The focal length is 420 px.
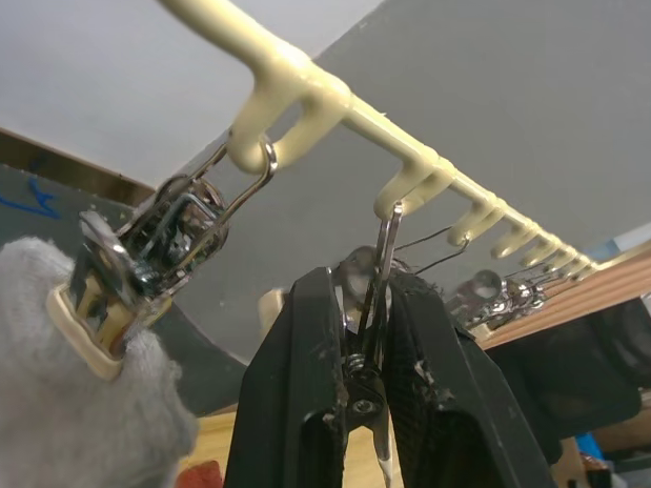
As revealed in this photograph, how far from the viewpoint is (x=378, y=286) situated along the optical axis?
0.087 meters

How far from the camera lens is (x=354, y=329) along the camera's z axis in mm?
89

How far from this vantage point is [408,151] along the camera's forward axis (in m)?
0.091

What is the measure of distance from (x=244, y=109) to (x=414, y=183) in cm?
4.3

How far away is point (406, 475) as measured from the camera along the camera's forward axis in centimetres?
7.0

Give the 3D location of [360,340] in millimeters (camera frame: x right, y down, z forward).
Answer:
(7, 20, 88)

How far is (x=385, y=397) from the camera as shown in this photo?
0.085 metres

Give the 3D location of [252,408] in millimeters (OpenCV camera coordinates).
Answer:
(-11, 25, 62)

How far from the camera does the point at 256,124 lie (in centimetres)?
7.8

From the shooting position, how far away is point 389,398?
78 mm

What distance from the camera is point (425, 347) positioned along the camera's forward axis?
0.222 feet

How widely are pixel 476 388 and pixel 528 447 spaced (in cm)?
1.0

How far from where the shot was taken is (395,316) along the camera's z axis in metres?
0.078

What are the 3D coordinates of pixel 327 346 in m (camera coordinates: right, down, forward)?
(0.000, 0.017, 0.068)
